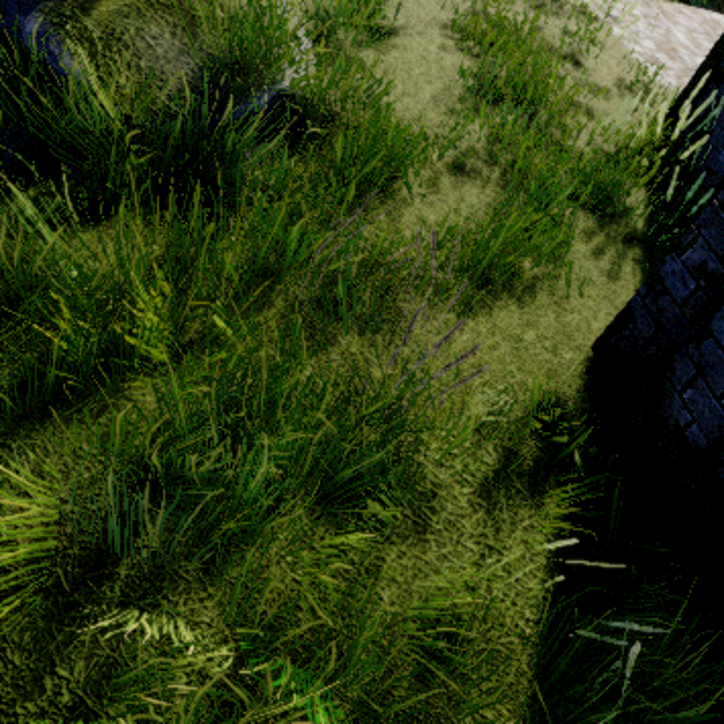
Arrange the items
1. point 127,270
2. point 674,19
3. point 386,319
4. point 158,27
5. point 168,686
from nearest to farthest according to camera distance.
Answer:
point 168,686 → point 127,270 → point 386,319 → point 158,27 → point 674,19

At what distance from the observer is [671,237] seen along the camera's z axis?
563cm

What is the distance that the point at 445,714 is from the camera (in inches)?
106

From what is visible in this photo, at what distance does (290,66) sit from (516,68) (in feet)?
10.8

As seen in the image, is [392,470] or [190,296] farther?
[190,296]

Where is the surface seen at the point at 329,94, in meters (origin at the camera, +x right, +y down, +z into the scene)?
(-0.24, -2.09, 4.95)

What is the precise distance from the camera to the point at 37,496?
2.82m

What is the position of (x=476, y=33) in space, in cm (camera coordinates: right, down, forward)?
(133, -382, 712)

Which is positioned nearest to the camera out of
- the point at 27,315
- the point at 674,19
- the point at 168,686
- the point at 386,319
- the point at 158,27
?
the point at 168,686

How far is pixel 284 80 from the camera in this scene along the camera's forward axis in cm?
429

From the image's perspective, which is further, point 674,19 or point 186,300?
point 674,19

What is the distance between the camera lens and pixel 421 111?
567cm

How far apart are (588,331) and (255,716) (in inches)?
121

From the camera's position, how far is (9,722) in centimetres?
246

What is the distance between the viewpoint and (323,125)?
4682 millimetres

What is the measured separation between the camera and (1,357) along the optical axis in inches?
125

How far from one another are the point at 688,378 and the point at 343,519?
189 centimetres

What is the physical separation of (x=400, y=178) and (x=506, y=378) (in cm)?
190

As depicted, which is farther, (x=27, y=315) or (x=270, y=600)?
(x=27, y=315)

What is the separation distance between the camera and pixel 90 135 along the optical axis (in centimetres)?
393

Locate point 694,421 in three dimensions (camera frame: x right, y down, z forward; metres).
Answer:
(1.73, 0.30, 3.24)

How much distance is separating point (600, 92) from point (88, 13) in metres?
5.18

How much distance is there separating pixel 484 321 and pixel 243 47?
2397mm
